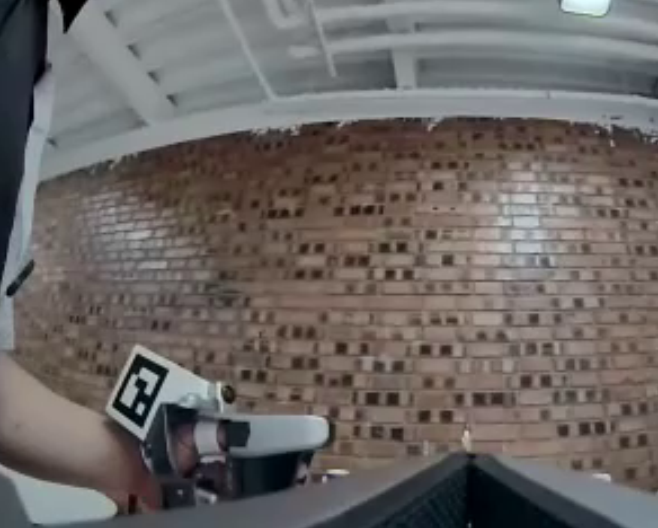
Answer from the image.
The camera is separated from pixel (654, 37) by 3.0 ft.
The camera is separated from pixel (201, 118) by 7.3 ft.
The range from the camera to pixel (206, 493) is 0.9 ft.
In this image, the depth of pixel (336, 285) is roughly 4.6 ft.
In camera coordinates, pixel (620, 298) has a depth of 3.1 ft.
